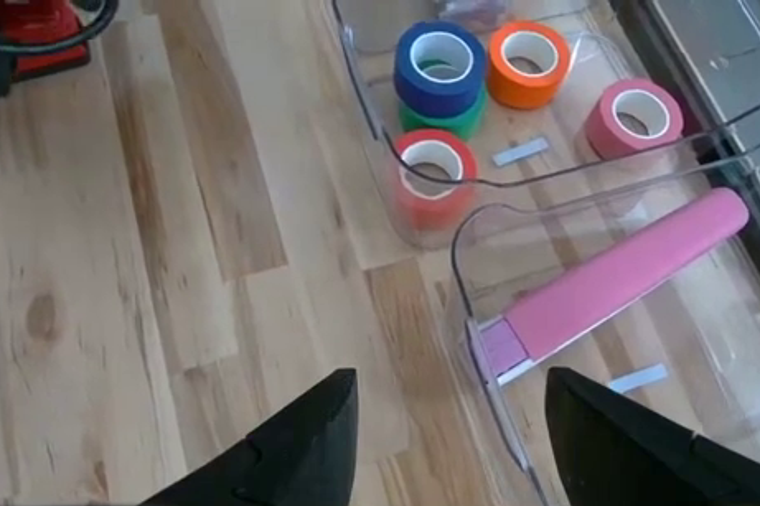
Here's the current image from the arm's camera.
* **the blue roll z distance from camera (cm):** 36.1
